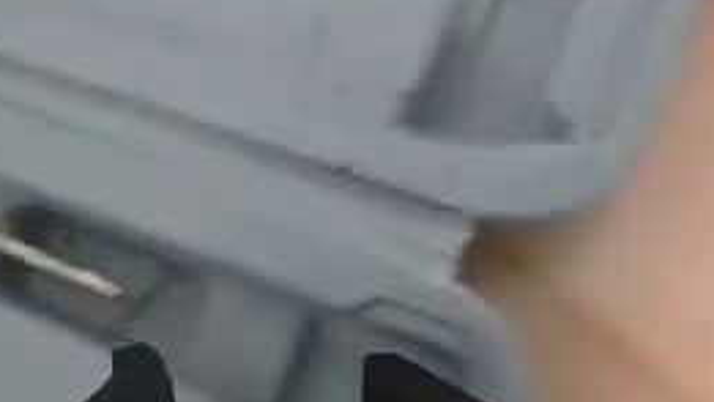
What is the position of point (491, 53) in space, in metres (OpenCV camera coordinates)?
(0.019, -0.022, 0.138)

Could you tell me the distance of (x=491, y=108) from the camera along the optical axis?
13.7 cm

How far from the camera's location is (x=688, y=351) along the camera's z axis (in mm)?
126

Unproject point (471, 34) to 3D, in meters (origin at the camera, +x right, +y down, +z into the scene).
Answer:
(0.016, -0.024, 0.137)

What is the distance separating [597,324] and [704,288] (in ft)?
0.046

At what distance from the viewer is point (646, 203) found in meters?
0.130

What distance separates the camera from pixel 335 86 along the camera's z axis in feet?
0.441

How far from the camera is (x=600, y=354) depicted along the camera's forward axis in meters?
0.126

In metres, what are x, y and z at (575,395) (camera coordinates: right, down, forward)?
(0.029, 0.026, 0.126)

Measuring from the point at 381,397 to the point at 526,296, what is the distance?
0.037 metres

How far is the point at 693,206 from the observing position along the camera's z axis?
0.129 metres

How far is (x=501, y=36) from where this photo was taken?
138 mm

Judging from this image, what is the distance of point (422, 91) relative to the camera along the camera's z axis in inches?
5.27

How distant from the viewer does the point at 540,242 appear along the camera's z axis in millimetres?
132
